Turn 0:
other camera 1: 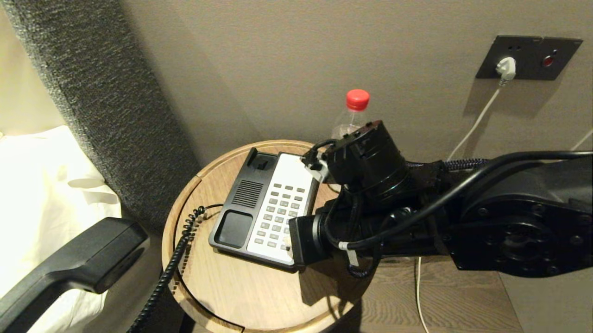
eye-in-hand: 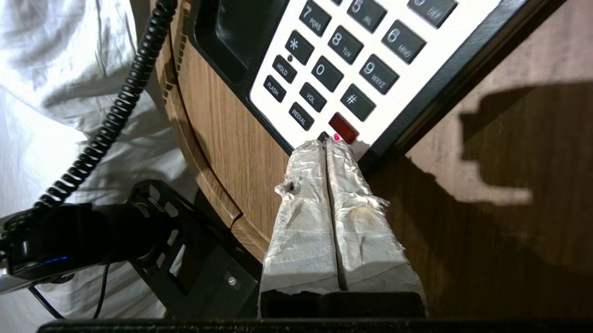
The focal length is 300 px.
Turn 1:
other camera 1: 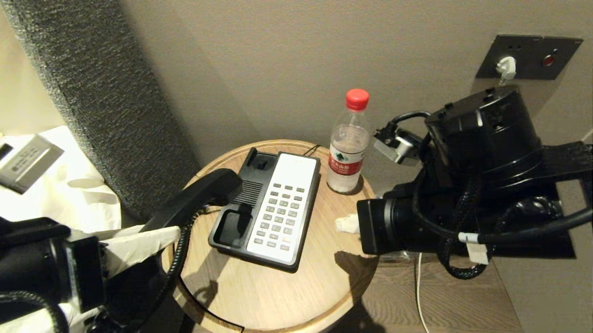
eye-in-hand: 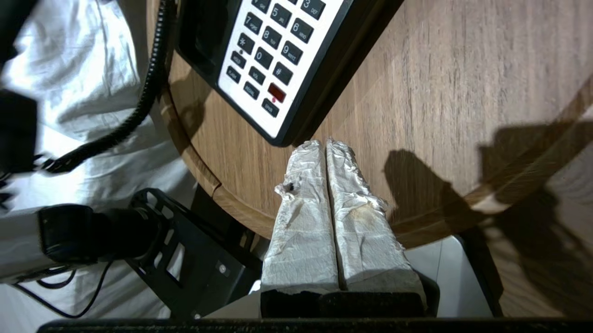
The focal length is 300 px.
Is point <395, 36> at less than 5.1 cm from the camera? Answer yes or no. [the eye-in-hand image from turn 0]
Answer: no
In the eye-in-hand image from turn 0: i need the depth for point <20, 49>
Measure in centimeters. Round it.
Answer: 33 cm
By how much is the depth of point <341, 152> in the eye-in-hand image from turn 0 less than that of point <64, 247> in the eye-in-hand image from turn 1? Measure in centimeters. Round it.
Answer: 28 cm
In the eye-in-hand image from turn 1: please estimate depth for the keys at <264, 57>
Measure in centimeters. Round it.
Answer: 21 cm
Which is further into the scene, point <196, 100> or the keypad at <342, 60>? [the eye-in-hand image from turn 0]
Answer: point <196, 100>
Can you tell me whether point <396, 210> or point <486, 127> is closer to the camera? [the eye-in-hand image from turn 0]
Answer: point <486, 127>
